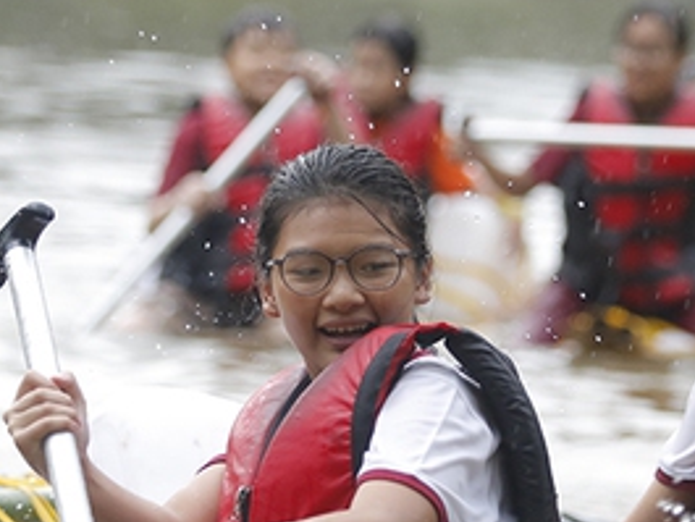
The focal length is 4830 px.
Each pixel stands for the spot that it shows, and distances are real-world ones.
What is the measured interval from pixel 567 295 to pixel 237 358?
63.8 inches

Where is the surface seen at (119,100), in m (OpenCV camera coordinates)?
(-1.51, -1.06, 32.25)

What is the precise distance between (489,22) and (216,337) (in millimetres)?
38979

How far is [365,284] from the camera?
6.13m

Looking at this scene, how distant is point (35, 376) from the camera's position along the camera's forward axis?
610cm

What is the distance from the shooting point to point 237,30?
17337 millimetres

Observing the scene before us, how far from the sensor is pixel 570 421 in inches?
567

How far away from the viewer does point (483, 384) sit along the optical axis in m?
6.00

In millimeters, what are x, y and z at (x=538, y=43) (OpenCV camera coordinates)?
(1913, -2176, 48326)

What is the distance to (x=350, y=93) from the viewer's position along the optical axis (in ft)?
56.1

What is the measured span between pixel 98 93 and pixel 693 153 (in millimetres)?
16137

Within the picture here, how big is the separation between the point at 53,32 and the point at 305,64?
27.3 meters

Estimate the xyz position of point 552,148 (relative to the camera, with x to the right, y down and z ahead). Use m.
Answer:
(0.73, -0.40, 17.28)

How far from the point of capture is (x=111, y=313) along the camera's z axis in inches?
649

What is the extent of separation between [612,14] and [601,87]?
47.4 m

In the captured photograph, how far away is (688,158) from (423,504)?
11.4 m

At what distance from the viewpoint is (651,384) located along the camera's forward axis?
52.0ft

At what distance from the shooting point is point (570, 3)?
70073 millimetres
